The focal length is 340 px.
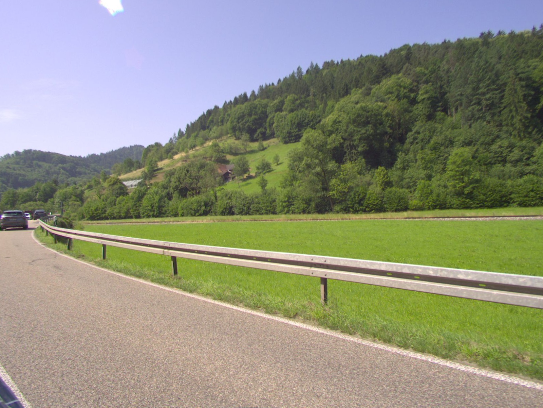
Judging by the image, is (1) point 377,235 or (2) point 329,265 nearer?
(2) point 329,265

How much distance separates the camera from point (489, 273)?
17.7m

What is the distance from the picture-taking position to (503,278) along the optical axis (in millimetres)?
16718

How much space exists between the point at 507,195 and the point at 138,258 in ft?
258

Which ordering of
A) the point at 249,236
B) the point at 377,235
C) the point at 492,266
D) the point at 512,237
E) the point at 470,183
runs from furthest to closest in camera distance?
the point at 470,183
the point at 249,236
the point at 377,235
the point at 512,237
the point at 492,266

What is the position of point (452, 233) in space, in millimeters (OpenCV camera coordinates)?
(16602, 2652, 32154)

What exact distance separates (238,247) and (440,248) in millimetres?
17032

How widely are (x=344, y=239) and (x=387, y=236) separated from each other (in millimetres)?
4555

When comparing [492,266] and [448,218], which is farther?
[448,218]

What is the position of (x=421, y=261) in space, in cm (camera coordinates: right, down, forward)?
(899, 336, 2093)

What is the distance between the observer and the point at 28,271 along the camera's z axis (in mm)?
8599

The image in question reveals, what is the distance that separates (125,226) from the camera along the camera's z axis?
253 feet

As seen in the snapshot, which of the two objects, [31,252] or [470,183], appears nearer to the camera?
[31,252]

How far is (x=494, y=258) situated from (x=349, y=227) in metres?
23.1

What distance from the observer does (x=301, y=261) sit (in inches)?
927

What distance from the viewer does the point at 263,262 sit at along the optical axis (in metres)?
24.1

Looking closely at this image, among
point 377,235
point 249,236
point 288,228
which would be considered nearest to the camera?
point 377,235

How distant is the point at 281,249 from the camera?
96.3 ft

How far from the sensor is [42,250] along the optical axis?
45.1 feet

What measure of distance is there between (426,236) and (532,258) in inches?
470

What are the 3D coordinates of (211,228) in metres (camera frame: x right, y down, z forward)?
(-9.78, 3.94, 54.96)

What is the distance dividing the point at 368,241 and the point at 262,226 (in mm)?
24724

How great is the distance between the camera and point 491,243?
2541cm
